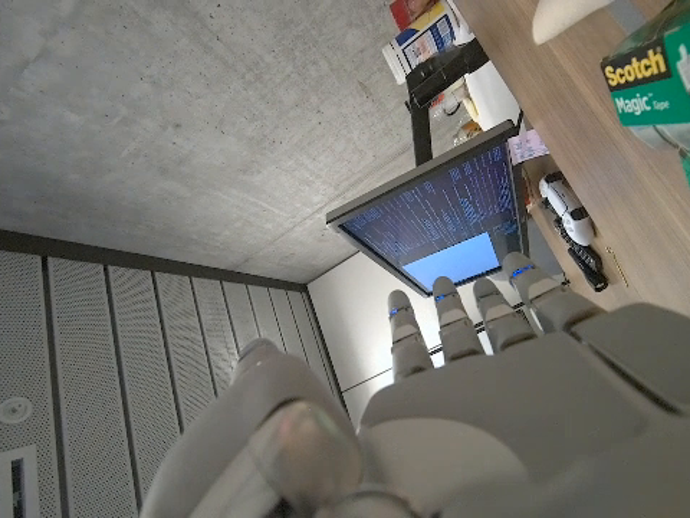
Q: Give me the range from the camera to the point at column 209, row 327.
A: 1.774 m.
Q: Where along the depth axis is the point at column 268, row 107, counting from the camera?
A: 1.212 m.
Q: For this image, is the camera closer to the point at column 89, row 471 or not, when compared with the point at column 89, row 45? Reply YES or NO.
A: NO.
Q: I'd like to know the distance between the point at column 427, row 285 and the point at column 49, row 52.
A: 1.135 m.
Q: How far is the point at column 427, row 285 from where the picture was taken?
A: 1.032 m.
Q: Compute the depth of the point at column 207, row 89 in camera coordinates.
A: 1.091 m.
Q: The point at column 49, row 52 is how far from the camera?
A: 0.894 m.
